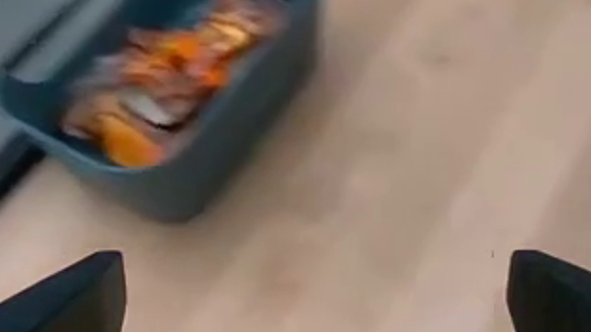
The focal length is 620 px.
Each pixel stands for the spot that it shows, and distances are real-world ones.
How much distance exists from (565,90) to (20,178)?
14.31 inches

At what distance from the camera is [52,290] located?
86 millimetres

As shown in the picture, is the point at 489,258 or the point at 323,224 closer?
the point at 489,258

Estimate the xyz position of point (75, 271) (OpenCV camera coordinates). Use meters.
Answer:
(-0.035, 0.017, 0.094)

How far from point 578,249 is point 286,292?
0.159 meters

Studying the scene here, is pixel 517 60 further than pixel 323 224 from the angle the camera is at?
Yes

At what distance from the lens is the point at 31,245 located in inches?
15.12

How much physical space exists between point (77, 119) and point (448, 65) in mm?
252

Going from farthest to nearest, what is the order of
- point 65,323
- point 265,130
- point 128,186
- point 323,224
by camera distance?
point 265,130, point 323,224, point 128,186, point 65,323

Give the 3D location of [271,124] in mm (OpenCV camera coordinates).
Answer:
(-17, -27, 414)

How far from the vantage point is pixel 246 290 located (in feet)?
1.146

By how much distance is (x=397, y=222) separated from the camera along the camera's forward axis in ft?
1.189

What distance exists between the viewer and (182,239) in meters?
0.374

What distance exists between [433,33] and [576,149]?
12.7 cm

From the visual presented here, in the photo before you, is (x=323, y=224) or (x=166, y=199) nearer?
(x=166, y=199)

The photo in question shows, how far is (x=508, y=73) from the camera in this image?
413 mm

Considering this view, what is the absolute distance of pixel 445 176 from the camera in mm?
376

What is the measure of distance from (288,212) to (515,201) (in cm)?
13.1

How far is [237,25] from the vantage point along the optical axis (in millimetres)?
405

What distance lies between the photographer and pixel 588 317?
3.41 inches

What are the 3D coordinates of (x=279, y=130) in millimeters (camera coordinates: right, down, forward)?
(-11, -23, 410)

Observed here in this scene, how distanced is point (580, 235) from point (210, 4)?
275 millimetres

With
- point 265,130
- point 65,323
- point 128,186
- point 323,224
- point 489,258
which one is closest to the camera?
point 65,323
